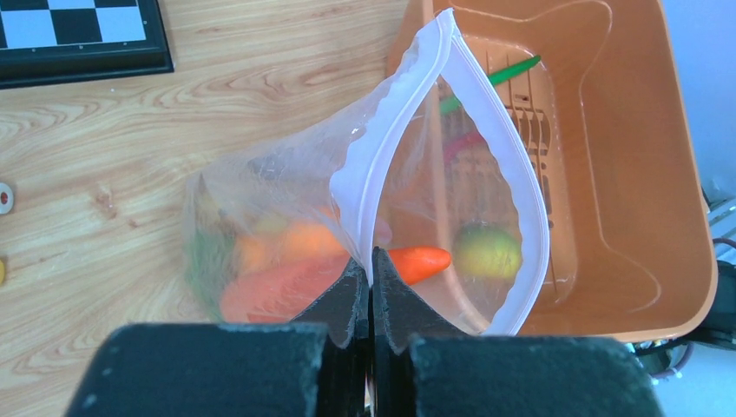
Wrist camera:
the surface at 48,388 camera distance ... 0.32 m.
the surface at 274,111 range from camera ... 0.42 m.
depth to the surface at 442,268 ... 0.20 m.
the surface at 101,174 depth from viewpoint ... 0.36 m.
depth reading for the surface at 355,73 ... 0.46 m.
